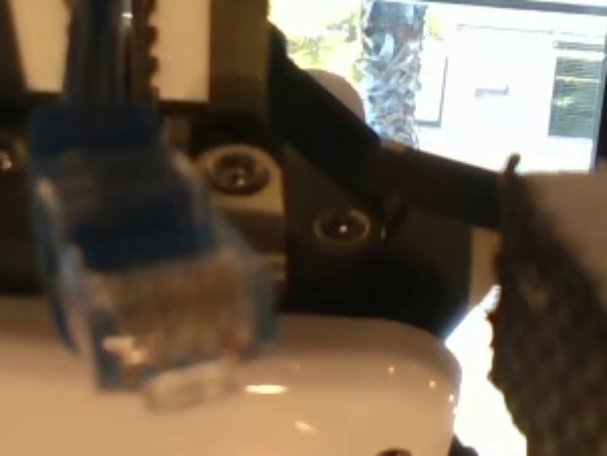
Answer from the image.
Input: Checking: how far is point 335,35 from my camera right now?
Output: approx. 2908 mm
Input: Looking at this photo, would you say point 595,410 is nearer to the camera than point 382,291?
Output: yes
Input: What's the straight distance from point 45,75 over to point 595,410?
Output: approx. 67 mm
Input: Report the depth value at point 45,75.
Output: approx. 127 mm
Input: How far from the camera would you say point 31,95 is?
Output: approx. 129 mm
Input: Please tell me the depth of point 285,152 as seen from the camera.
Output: approx. 137 mm
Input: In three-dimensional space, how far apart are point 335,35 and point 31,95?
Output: approx. 2816 mm
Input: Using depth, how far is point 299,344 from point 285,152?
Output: approx. 22 mm
